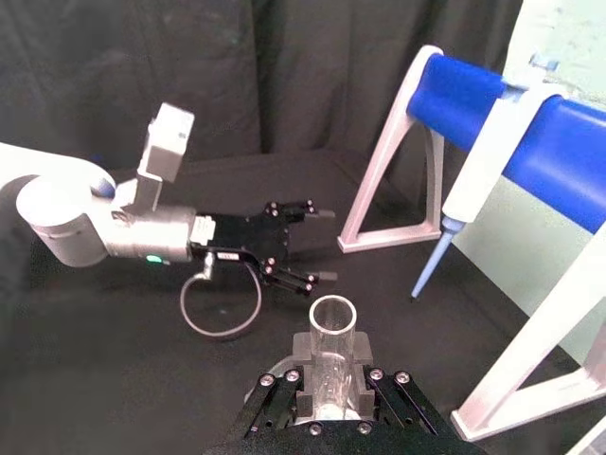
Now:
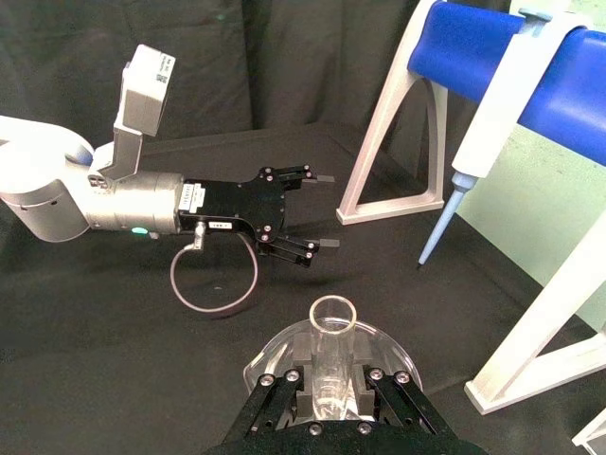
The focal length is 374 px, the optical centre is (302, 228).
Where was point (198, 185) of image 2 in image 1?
[209, 218]
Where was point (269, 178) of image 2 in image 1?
[274, 213]
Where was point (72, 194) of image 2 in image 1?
[95, 225]
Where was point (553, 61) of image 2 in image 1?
[532, 122]
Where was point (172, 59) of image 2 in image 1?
[192, 116]
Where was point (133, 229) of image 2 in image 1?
[147, 257]
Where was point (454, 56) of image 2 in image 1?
[447, 106]
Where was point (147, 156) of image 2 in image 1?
hidden
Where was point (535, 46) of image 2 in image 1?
[515, 111]
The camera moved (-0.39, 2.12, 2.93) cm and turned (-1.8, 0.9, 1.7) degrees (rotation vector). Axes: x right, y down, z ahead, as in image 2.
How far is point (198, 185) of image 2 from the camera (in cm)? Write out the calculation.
Match in image 1: (209, 218)
Lens distortion: small
Without the rotation = (209, 218) rotated by (1.8, -0.9, -1.7) degrees = (202, 209)
Disparity in y = 209 - 185 = 24 px
Pixels from centre = 209 - 228 = -19 px
Depth = (focal length · move down - pixels from centre · move ahead) / disparity = (374 · 2.12 - (-19) · 2.93) / 24 = (792.88 - (-55.67)) / 24 = 848.55 / 24 = 35.4 cm
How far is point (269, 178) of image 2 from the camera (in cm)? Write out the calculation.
Match in image 1: (274, 213)
Lens distortion: small
Without the rotation = (274, 213) rotated by (1.8, -0.9, -1.7) degrees = (267, 202)
Disparity in y = 202 - 178 = 24 px
Pixels from centre = 202 - 228 = -26 px
Depth = (focal length · move down - pixels from centre · move ahead) / disparity = (374 · 2.12 - (-26) · 2.93) / 24 = (792.88 - (-76.18)) / 24 = 869.06 / 24 = 36.2 cm
